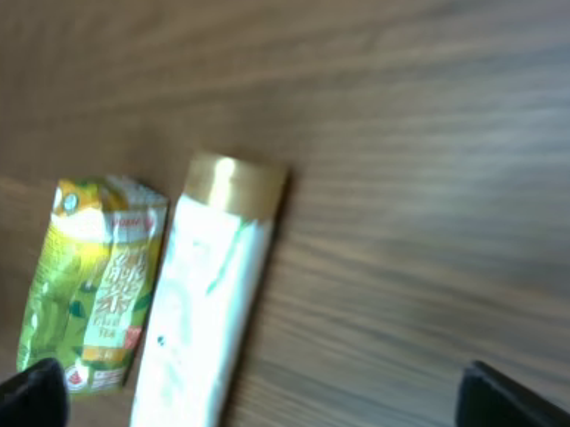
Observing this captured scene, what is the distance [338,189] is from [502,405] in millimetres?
171

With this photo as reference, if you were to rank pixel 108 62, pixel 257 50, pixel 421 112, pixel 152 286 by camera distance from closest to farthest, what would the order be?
pixel 421 112, pixel 257 50, pixel 152 286, pixel 108 62

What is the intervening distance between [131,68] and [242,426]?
231 millimetres

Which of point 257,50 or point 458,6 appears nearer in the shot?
point 458,6

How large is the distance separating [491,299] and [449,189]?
5.1 centimetres

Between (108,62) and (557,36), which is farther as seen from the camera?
(108,62)

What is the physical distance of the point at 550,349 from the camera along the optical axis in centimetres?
20.3

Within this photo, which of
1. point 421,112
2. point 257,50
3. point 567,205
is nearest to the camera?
point 567,205

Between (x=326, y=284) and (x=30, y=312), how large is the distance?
167mm

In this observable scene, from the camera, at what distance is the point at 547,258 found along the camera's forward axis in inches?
8.02

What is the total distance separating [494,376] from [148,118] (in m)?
0.26

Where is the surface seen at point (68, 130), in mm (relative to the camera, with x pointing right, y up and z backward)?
(-155, 59, -333)

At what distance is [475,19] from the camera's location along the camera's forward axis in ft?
0.71

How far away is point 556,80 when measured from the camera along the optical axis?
7.95 inches

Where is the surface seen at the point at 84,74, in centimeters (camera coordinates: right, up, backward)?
(-14.0, 9.7, -32.6)

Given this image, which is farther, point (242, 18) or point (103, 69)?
point (103, 69)

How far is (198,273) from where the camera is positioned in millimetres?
228

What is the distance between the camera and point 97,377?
11.13 inches

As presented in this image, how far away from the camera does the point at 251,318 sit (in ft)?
0.88

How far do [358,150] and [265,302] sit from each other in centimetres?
9.6

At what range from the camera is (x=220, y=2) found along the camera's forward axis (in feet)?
0.90

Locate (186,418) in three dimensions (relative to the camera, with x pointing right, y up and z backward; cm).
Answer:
(-5.1, -10.6, -24.4)

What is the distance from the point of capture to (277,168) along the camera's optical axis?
23.7cm
